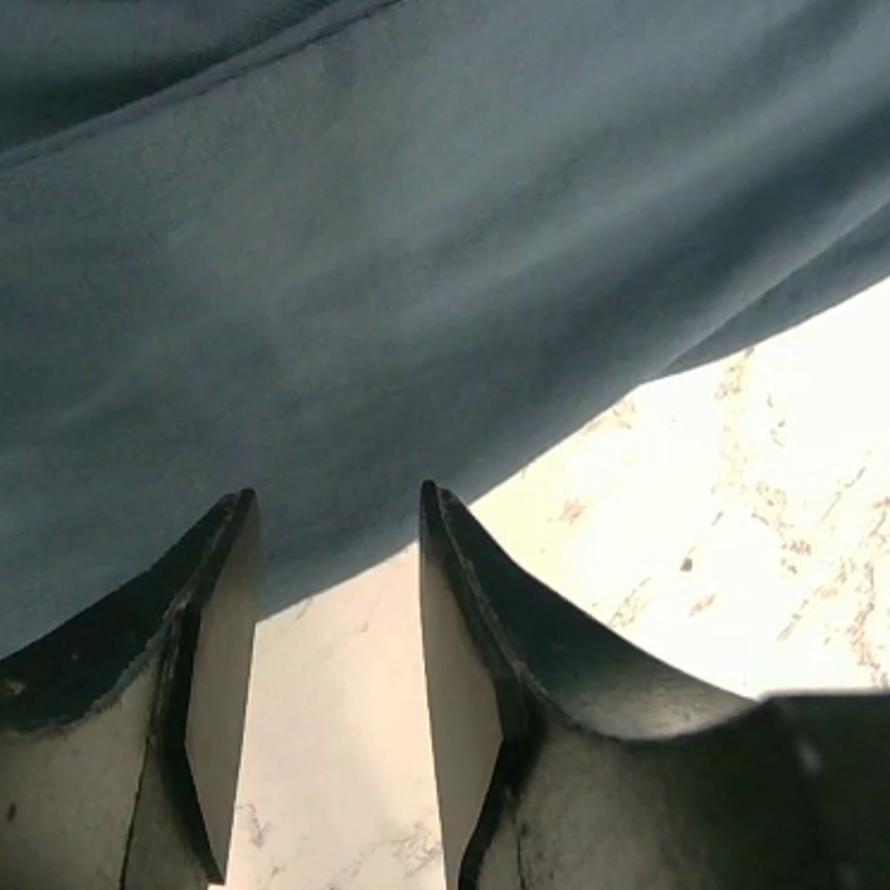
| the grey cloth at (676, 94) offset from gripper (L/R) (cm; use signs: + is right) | 6.4 |
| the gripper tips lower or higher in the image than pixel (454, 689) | higher |
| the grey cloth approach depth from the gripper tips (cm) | 7.2 |
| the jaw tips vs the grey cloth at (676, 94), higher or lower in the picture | lower |
